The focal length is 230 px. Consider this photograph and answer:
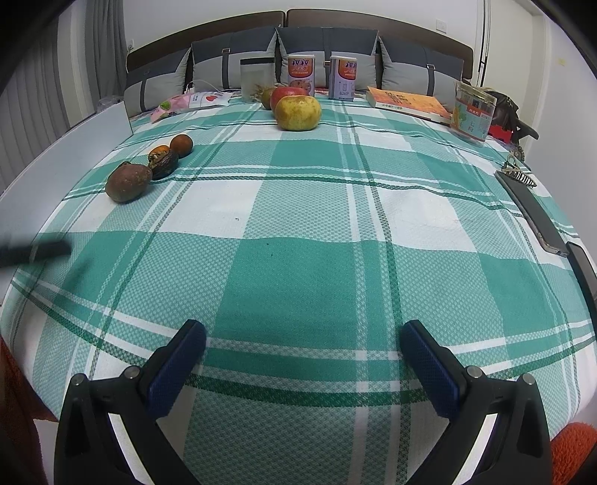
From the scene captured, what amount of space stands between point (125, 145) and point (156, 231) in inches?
15.19

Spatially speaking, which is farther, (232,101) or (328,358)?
(232,101)

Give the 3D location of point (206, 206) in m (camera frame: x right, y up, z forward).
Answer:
(-0.079, 0.041, 0.175)

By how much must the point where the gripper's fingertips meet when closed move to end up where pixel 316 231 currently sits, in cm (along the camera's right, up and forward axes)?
(0.9, 5.3, 2.5)

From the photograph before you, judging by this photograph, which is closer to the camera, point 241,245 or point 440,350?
point 440,350

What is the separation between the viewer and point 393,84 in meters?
0.95

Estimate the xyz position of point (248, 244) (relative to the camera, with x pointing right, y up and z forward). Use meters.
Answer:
(-0.035, 0.008, 0.147)

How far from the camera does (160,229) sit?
0.518 feet

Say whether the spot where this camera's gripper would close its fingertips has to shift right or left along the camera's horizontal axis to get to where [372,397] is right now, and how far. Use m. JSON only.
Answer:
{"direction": "right", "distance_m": 0.031}

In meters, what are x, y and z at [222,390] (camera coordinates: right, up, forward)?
(-0.036, -0.061, 0.087)

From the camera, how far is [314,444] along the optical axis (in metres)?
0.07

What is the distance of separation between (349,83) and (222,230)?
0.49 metres

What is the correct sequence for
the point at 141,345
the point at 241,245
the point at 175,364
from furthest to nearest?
the point at 241,245, the point at 141,345, the point at 175,364

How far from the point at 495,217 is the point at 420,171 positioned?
10.0cm

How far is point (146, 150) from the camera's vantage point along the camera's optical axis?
0.957ft

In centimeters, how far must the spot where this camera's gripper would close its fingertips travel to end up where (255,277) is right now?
3.7

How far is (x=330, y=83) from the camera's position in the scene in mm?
430

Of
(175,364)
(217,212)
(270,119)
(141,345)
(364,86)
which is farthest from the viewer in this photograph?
(364,86)

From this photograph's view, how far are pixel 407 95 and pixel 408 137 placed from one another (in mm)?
319

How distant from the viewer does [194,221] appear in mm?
163

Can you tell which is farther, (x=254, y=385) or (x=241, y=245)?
(x=241, y=245)

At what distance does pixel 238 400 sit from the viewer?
85 mm

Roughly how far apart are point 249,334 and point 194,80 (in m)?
1.55

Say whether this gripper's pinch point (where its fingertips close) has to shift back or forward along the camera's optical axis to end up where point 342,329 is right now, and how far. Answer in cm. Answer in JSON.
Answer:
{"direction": "back", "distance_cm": 2.0}

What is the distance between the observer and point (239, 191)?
0.19m

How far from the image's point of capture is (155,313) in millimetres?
112

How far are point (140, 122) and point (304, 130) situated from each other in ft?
1.93
